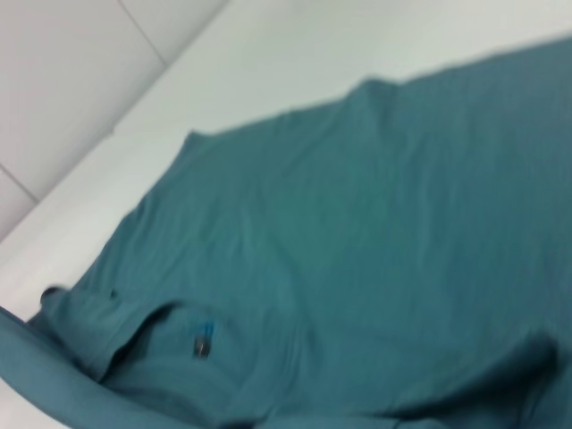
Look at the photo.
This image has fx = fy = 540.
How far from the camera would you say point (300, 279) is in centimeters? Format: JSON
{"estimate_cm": 41.0}
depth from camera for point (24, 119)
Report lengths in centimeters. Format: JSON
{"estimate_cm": 94.3}
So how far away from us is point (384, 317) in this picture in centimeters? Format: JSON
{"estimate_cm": 34.0}
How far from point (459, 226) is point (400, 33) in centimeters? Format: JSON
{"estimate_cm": 34.5}
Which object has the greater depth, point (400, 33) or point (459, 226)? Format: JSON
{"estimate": "point (400, 33)"}
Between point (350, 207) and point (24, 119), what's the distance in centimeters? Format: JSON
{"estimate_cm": 73.3}
